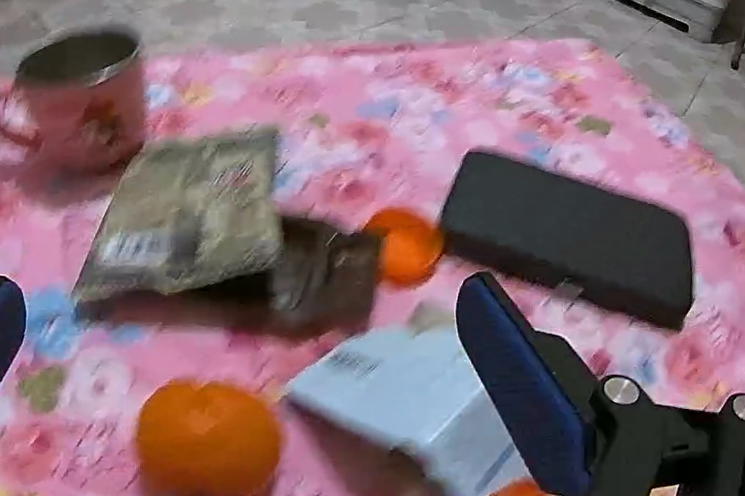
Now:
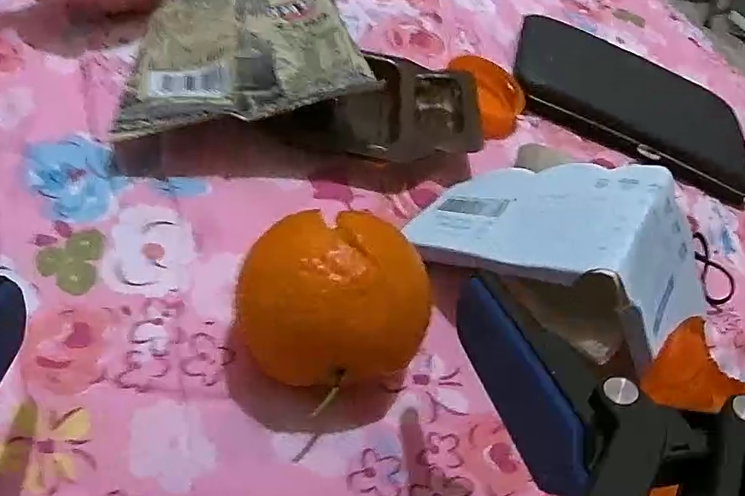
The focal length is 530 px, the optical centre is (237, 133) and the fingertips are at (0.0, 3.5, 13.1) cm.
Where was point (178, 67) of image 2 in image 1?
[132, 232]
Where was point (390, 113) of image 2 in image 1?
[308, 270]
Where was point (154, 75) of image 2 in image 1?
[111, 240]
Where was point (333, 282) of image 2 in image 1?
[188, 436]
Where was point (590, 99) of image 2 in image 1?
[511, 241]
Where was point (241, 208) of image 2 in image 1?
[168, 355]
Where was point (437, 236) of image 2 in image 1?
[315, 389]
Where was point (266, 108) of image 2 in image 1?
[184, 282]
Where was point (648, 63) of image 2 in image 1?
[591, 188]
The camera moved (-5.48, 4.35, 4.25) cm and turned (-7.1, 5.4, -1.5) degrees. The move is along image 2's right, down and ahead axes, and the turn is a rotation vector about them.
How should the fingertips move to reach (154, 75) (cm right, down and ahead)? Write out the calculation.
In image 1: (111, 240)
Lens distortion: small
Without the rotation = (111, 240) rotated by (7.1, -5.4, 1.5) degrees = (57, 171)
Parallax in x = 57 - 154 = -97 px
Pixels from centre = 57 - 237 = -180 px
Depth = (focal length · move right - pixels from centre · move ahead) / parallax = (530 · (-5.48) - (-180) · 4.25) / (-97) = (-2904.4 - (-765)) / (-97) = -2139.4 / (-97) = 22.1 cm
Right of the camera = (x - centre x) · depth / focal length = (154 - 237) · 22.1 / 530 = -3.5 cm
Down from the camera = (y - centre y) · depth / focal length = (75 - 133) · 22.1 / 530 = -2.4 cm
From the fingertips = (right, down, depth) - fingertips = (-3.5, -2.4, 22.1) - (0.0, 3.5, 13.1) = (-3.5, -5.9, 9.0) cm
Between the fingers? no
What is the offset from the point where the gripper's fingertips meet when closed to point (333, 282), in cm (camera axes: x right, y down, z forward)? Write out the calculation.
In image 1: (188, 436)
Lens distortion: significant, but it mostly cancels in the depth
Without the rotation = (188, 436) rotated by (7.1, -5.4, 1.5) degrees = (135, 356)
Parallax in x = 135 - 333 = -198 px
Pixels from centre = 135 - 237 = -102 px
Depth = (focal length · move right - pixels from centre · move ahead) / parallax = (530 · (-5.48) - (-102) · 4.25) / (-198) = (-2904.4 - (-433.5)) / (-198) = -2470.9 / (-198) = 12.5 cm
Right of the camera ≈ 2.4 cm
Down from the camera ≈ 3.7 cm
From the fingertips = (right, down, depth) - fingertips = (2.4, 3.7, 12.5) - (0.0, 3.5, 13.1) = (2.4, 0.2, -0.6) cm
Between the fingers? maybe
